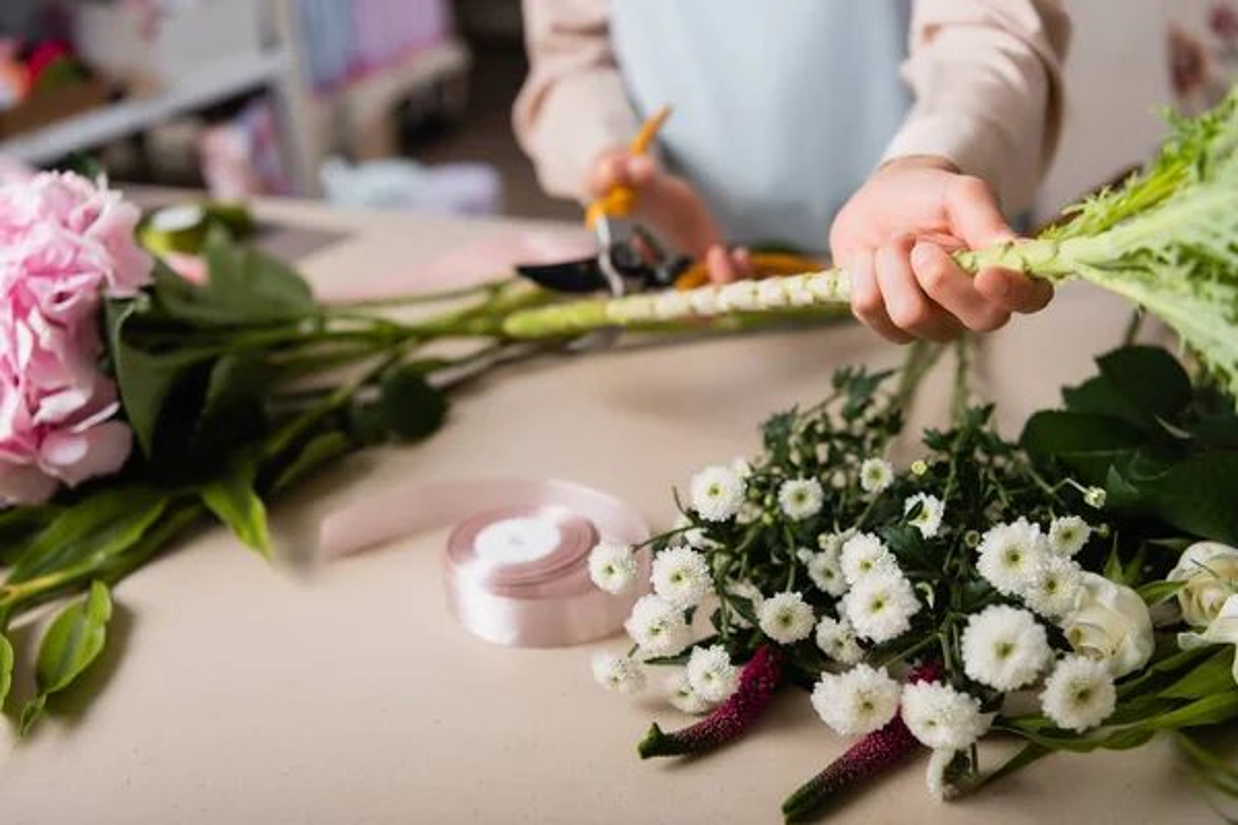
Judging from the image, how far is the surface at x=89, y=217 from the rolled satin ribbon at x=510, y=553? The 3D distance between the surface at x=89, y=217 and the rolled satin ribbon at x=510, y=553 comes to 292 millimetres.
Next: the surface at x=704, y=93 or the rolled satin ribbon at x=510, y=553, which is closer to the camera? In the comparison between the surface at x=704, y=93 and the rolled satin ribbon at x=510, y=553, the closer to the camera is the rolled satin ribbon at x=510, y=553.
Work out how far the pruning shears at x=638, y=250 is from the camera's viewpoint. The pruning shears at x=638, y=250 is at a depth of 1080 millimetres.
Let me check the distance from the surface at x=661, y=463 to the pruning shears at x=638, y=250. The segment joining the surface at x=661, y=463 and the pruning shears at x=638, y=250 has a length of 146 millimetres.
